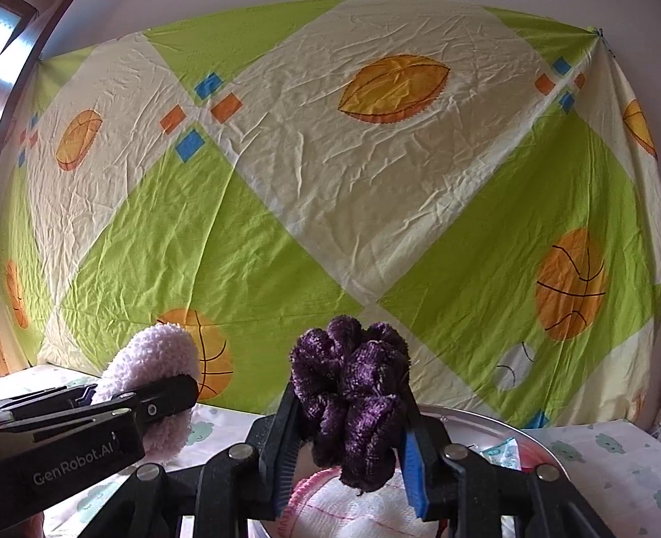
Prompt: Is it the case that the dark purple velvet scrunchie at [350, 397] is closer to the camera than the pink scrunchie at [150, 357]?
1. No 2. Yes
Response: 2

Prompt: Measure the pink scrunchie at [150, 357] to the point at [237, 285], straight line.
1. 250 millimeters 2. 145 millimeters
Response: 1

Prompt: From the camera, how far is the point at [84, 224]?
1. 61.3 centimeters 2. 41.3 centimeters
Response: 2

